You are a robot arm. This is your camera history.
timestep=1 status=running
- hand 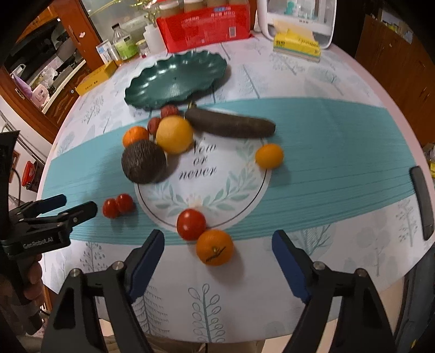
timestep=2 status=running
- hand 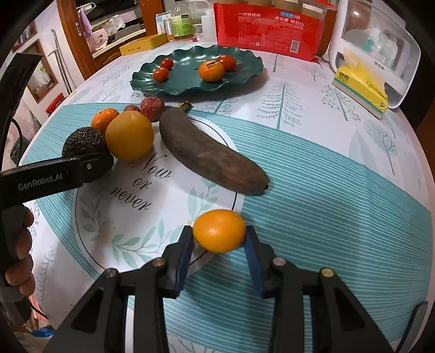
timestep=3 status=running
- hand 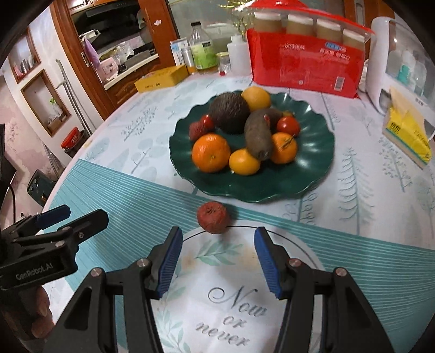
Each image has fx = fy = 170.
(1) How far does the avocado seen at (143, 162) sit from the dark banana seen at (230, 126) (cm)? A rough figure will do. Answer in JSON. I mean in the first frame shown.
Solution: {"answer_cm": 12}
